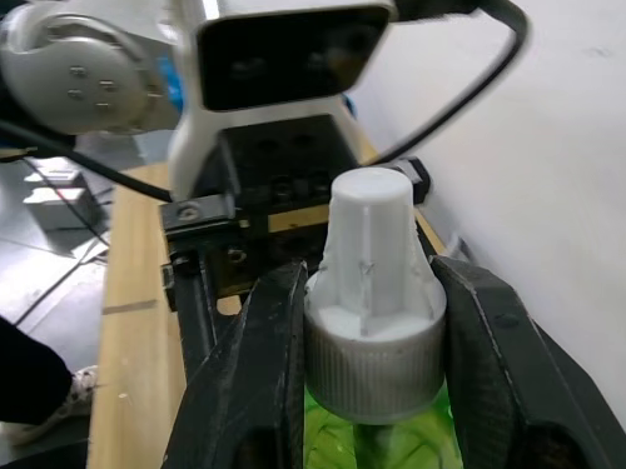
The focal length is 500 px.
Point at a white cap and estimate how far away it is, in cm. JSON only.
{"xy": [369, 238], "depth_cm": 7.9}
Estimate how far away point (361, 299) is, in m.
0.082
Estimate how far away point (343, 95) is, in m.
0.147
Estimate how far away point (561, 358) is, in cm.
6.9
